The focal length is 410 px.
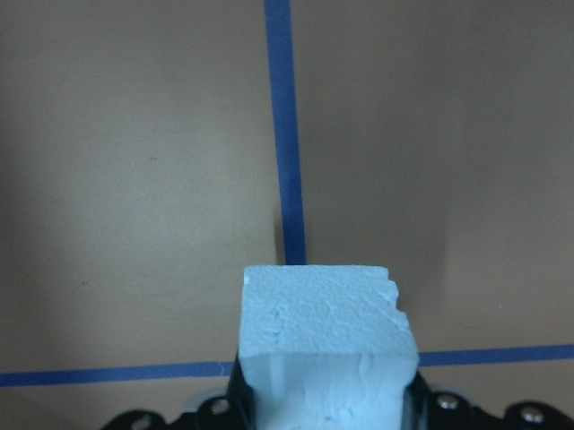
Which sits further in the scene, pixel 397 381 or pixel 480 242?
pixel 480 242

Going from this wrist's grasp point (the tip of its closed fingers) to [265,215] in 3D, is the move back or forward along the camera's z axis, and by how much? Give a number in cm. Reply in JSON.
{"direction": "forward", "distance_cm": 3.3}

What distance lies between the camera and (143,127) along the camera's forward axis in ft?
0.585

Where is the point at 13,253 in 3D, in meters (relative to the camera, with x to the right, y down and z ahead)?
(-0.136, 0.021, 0.202)

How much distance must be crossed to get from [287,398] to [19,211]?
0.507 ft

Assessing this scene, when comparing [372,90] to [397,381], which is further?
[372,90]

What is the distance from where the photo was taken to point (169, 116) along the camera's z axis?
0.176 m

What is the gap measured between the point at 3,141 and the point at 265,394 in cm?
15.7

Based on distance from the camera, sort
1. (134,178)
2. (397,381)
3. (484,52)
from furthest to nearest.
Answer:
1. (134,178)
2. (484,52)
3. (397,381)

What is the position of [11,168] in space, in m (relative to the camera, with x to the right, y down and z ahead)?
(-0.127, -0.020, 0.186)

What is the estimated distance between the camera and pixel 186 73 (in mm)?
170

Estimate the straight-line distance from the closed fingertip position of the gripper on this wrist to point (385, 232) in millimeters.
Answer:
70

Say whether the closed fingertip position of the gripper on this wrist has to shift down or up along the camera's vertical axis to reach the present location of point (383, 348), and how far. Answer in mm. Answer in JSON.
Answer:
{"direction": "up", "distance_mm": 19}

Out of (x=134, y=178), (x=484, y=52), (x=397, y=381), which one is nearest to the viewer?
(x=397, y=381)

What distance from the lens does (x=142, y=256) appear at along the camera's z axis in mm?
202

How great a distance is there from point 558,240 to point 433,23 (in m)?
0.117

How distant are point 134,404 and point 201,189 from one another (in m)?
0.140

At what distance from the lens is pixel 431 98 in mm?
172

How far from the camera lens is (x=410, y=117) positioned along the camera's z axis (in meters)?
0.175

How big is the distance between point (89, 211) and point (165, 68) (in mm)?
76

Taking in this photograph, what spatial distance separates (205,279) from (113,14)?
0.401 ft

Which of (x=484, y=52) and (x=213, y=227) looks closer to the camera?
(x=484, y=52)

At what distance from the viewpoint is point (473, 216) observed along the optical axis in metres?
0.192

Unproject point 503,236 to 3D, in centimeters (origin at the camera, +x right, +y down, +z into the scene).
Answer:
(10.0, 1.2, 19.5)

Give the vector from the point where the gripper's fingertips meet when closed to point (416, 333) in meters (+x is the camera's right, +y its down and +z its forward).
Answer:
(0.054, 0.004, 0.057)

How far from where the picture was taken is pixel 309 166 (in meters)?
0.184

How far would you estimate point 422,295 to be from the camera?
8.18 inches
